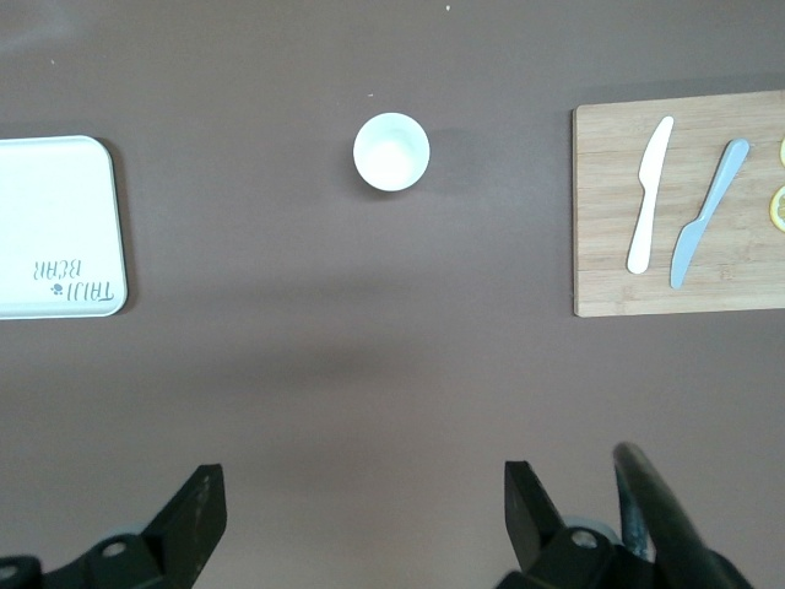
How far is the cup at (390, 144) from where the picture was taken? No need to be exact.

Around 53 cm

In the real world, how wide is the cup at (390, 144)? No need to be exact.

Around 8 cm

